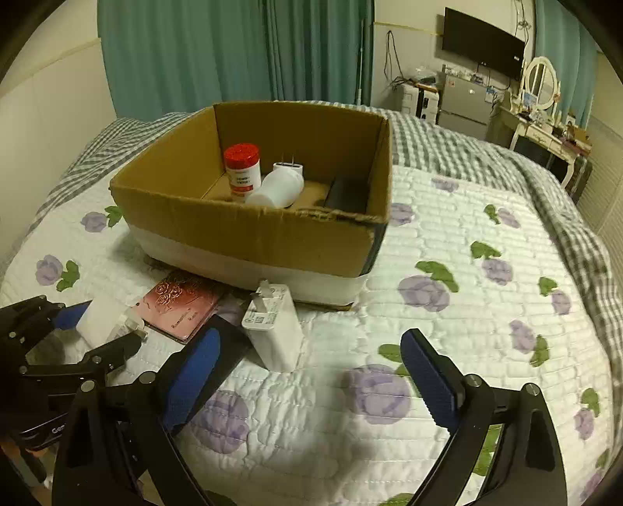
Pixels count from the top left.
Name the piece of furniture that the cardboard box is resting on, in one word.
Bed
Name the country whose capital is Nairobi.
Nairobi is the capital of Kenya.
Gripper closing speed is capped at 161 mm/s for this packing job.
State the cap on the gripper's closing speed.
161 mm/s
Give an estimate of the distance between the cardboard box located at column 241, row 230 and the white plug adapter located at column 273, row 327.
Around 2.3 in
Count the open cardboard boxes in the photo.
One box
the depth at the cardboard box located at column 241, row 230?
Around 5.3 in
How far are the fridge located at column 463, row 101 and point column 448, row 248 from each other?
Around 68.1 in
Could you work out the distance between point column 421, row 416 and the white bottle located at column 278, row 189?
Around 9.2 in
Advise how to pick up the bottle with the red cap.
Grip it gently around its body and lift it straight up so it clears the box's sides.
